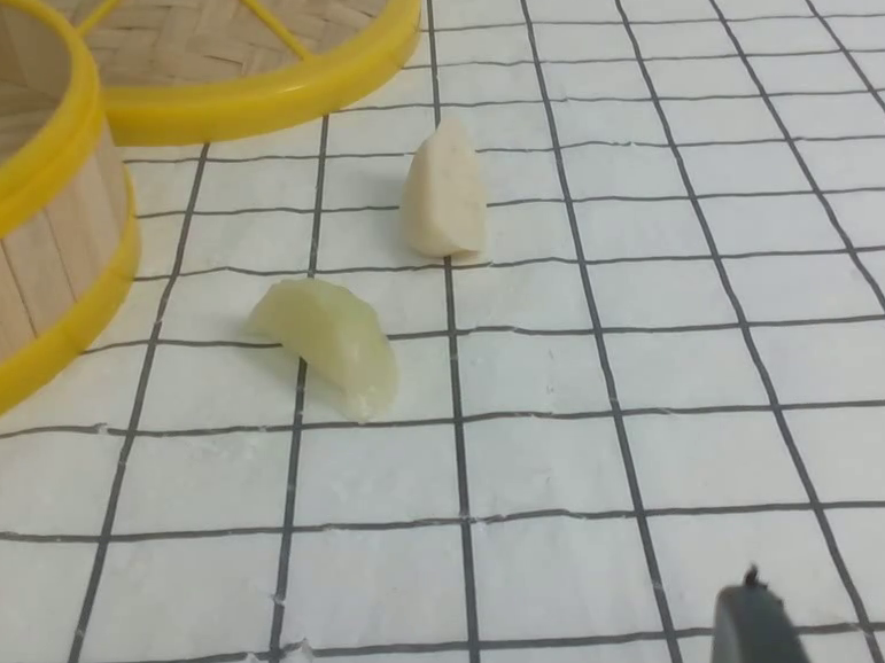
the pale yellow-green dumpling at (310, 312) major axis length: 5 cm
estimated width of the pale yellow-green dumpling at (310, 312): 3 cm
